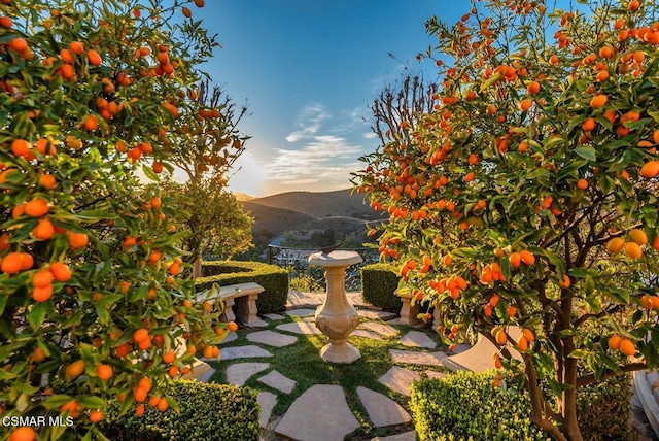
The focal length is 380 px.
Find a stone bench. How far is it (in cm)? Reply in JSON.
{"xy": [237, 299], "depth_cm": 409.5}
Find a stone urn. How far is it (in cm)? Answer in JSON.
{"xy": [337, 306], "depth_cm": 325.6}
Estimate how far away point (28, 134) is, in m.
1.172
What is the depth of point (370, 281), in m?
4.425
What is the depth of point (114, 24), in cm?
142.4
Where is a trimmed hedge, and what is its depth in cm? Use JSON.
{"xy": [247, 275], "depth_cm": 425.4}
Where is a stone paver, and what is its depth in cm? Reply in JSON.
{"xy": [417, 358], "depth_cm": 319.0}
